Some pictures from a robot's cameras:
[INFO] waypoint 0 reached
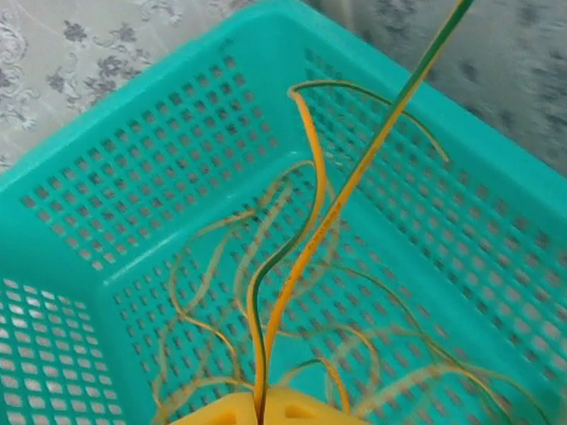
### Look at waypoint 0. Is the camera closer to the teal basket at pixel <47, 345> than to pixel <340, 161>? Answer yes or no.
Yes

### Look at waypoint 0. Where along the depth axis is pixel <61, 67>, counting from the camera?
About 0.285 m from the camera.

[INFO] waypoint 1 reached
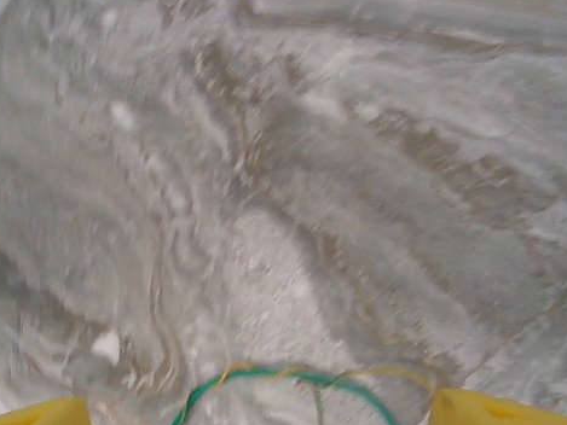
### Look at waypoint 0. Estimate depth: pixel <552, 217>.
About 0.176 m from the camera.

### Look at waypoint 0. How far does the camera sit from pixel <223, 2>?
0.318 m, roughly.

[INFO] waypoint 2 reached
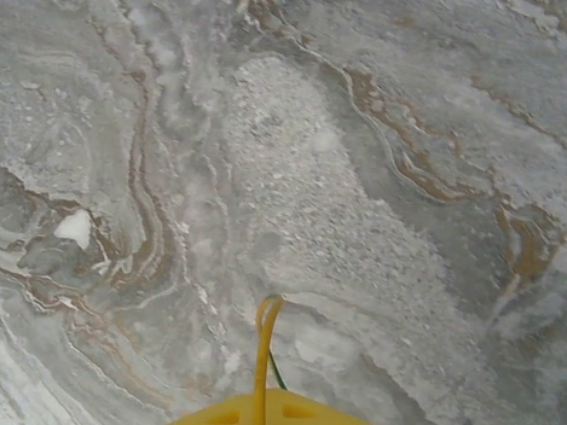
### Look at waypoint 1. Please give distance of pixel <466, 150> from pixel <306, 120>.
roughly 0.108 m

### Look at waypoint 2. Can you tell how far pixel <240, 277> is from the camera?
About 0.199 m.

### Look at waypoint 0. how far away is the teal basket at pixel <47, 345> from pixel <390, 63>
It's about 0.244 m.

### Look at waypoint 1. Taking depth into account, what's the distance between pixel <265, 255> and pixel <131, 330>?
Best guess: 0.098 m.

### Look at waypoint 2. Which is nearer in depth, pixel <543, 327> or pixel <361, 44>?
Pixel <543, 327> is nearer.

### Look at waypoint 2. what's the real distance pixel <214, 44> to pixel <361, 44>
approx 0.078 m

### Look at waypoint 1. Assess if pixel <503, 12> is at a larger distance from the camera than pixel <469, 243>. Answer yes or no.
Yes

